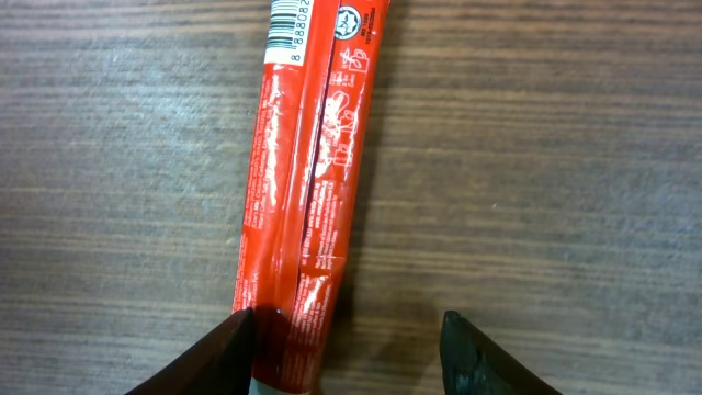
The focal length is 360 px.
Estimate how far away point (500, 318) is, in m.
0.098
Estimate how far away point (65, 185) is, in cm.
11.0
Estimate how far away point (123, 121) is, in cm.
10.7
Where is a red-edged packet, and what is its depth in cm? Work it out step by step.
Location: (325, 34)
Endpoints: (248, 186), (353, 201)
Size in pixels = √((353 − 248)² + (201 − 186)²) = 106 px
Physical size ≈ 2.7 cm
Distance = focal length × physical size / size in pixels = 360 × 2.7 / 106 = 9.2 cm
